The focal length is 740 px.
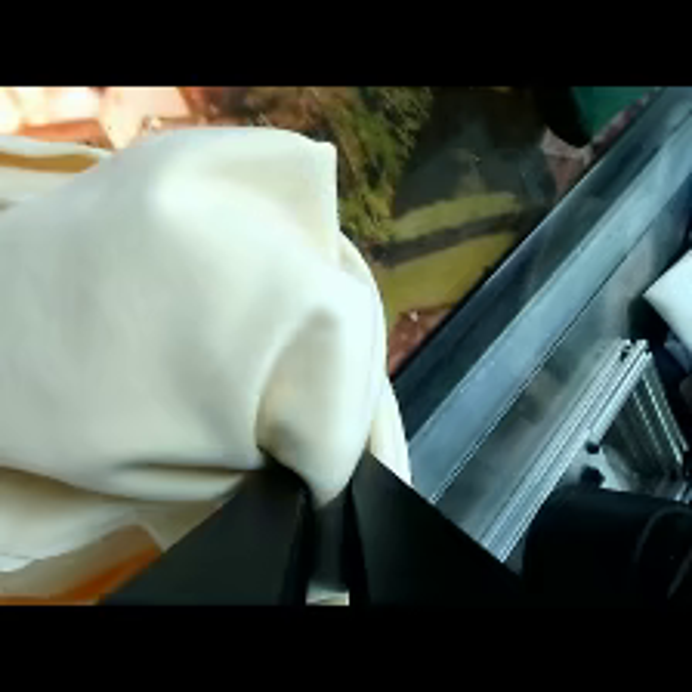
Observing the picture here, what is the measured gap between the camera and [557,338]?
0.502 m

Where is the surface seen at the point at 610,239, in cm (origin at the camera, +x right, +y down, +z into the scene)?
(20.8, -8.6, 53.6)

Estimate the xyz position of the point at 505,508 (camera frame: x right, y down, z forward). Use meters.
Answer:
(0.115, 0.095, 0.468)

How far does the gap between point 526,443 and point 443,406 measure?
0.080 meters

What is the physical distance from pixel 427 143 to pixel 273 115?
10.6cm

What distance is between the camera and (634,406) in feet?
1.823

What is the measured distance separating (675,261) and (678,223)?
3.0cm

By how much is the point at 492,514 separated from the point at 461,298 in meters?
0.137

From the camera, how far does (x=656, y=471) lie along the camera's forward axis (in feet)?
1.906

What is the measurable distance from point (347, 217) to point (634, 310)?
11.09 inches

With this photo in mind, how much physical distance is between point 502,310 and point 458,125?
116mm

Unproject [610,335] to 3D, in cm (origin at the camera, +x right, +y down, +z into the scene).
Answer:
(20.9, -1.7, 53.9)

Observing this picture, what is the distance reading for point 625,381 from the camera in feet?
1.776

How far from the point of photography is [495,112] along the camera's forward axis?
0.459 m

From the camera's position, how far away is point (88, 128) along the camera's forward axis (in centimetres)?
30.0

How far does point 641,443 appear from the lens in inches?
22.17

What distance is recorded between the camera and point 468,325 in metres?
0.449

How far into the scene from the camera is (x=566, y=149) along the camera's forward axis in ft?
1.653
